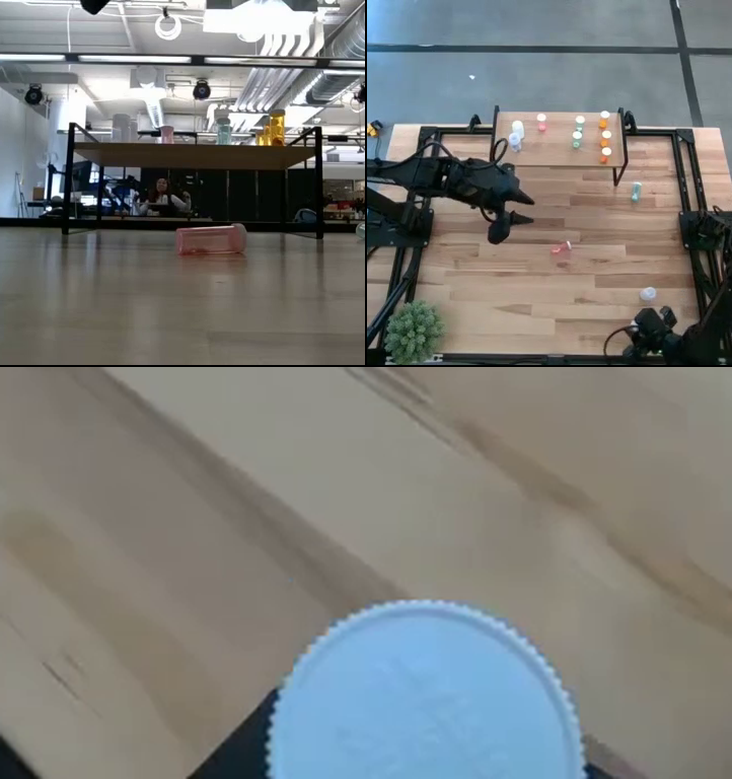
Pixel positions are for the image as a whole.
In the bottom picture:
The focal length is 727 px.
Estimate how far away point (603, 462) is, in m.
0.17
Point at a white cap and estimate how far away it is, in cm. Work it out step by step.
Location: (424, 759)
Opposite edges: (267, 762), (585, 762)
Apparent size = 585 - 267 = 318 px
Actual size ~ 2.7 cm
Distance from the camera = focal length * actual size / apparent size = 727 * 2.7 / 318 = 6.2 cm
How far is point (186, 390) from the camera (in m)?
0.20
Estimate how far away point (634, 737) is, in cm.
15.3
